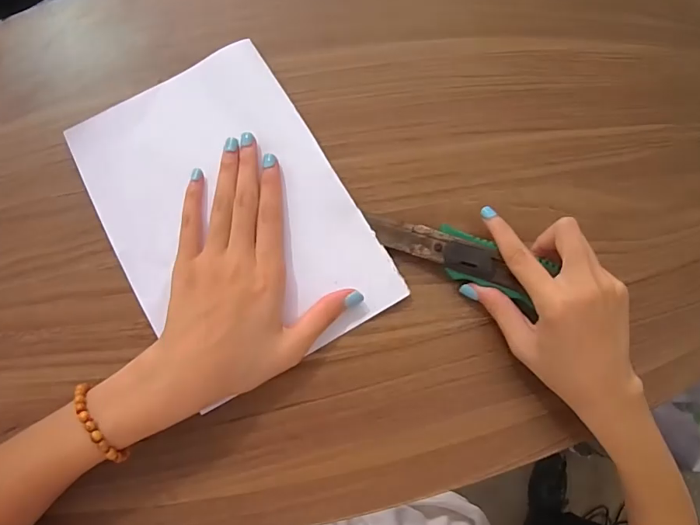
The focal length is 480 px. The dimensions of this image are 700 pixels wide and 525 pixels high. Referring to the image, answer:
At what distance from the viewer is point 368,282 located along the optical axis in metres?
0.293

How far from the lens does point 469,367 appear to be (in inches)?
11.81

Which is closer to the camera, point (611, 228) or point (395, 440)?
point (395, 440)

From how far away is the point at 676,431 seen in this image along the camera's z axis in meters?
0.569

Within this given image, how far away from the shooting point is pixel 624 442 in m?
0.254

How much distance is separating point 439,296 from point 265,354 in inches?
4.60

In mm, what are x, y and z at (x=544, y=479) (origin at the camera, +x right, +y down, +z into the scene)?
(483, 525, 1021)

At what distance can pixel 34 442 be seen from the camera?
0.703 feet

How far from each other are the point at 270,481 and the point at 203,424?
0.054 m

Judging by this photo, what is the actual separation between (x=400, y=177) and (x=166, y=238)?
0.155m

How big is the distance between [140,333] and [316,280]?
0.115m

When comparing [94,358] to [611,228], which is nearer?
[94,358]

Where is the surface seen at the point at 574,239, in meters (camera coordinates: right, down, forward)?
(0.135, -0.014, 0.265)

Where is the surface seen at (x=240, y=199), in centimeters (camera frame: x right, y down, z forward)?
(-6.6, -3.8, 28.5)

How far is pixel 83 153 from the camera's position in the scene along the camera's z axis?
0.285 metres

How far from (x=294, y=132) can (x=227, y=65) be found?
0.072m

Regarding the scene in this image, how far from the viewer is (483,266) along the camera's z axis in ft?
0.950

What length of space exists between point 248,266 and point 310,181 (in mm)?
68

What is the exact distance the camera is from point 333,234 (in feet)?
0.968

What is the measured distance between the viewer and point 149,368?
0.241 metres
